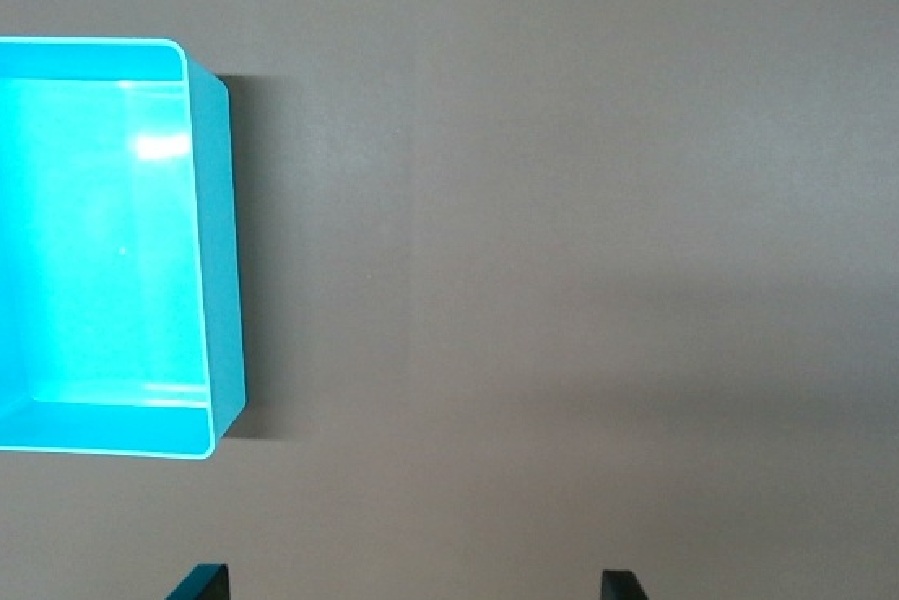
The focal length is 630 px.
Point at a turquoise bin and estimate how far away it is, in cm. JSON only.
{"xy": [221, 247], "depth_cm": 55.0}
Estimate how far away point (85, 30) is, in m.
0.543
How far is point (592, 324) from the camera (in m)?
0.584
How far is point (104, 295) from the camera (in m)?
0.599
